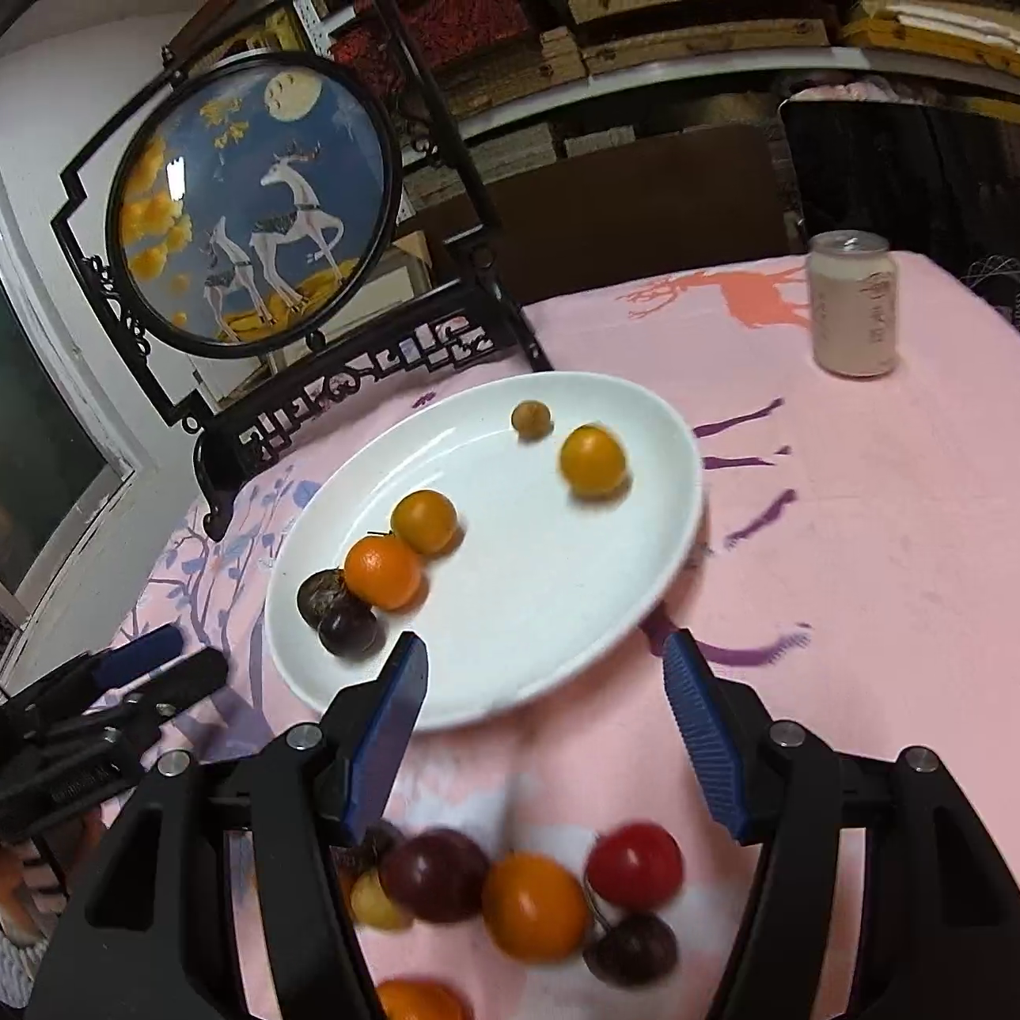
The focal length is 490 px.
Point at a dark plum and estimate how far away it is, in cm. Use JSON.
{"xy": [434, 875], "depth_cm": 12.4}
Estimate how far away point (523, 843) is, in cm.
15.3
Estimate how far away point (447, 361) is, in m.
0.455
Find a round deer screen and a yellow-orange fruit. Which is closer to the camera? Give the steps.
Round deer screen: at (255, 206), depth ≈ 31.2 cm
Yellow-orange fruit: at (593, 460), depth ≈ 24.8 cm
Depths: 24.8 < 31.2
Answer: yellow-orange fruit
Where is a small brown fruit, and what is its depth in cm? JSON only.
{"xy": [530, 418], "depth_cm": 31.2}
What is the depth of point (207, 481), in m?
0.424
